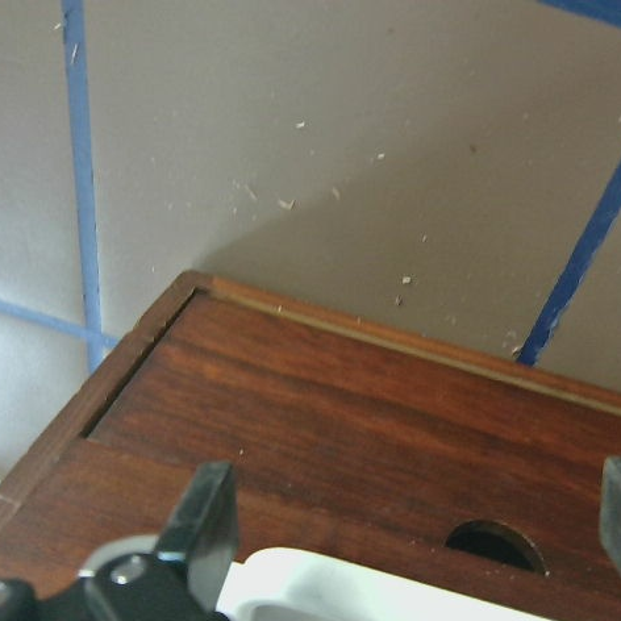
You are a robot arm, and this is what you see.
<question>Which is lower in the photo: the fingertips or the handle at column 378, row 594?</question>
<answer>In the photo, the handle at column 378, row 594 appears lower than the fingertips.</answer>
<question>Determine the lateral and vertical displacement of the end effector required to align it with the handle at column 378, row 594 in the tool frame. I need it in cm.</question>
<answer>Shift 1.1 cm left and 4.2 cm down.</answer>
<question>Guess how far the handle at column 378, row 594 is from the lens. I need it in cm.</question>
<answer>The depth is 17.3 cm.</answer>
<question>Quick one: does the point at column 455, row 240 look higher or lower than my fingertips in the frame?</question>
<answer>The point at column 455, row 240 is higher in the frame.</answer>
